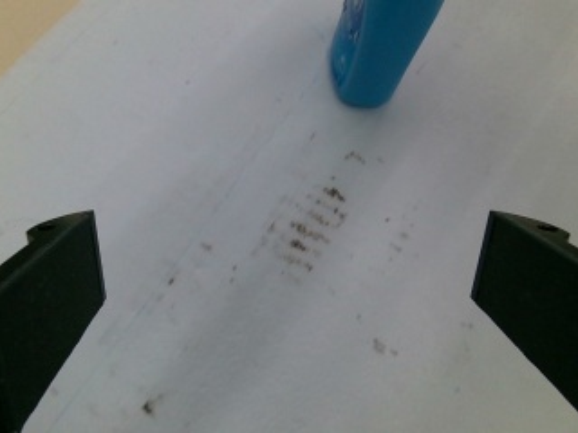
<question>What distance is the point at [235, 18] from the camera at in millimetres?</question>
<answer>Roughly 318 millimeters.</answer>
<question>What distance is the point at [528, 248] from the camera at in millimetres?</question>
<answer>Roughly 89 millimeters.</answer>
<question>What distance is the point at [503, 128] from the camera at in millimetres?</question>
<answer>Roughly 306 millimeters.</answer>
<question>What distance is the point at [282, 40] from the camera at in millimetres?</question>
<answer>Roughly 315 millimeters.</answer>
